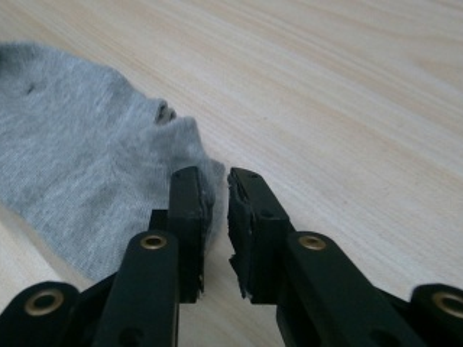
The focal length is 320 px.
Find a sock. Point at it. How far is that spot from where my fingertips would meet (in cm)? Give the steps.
Where the fingertips would meet: at (211, 191), depth ≈ 11.2 cm
Sock: at (74, 146), depth ≈ 13.4 cm
Ahead = object depth − fingertip depth = 13.4 − 11.2 = 2.2 cm
Right of the fingertips ≈ -5.6 cm
Down from the fingertips ≈ -1.8 cm
Straight-line distance = √(ahead² + right² + down²) = √(2.2² + (-5.6)² + (-1.8)²) = 6.3 cm
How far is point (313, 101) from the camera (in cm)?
16.1
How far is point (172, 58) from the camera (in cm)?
18.7
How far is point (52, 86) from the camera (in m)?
0.16
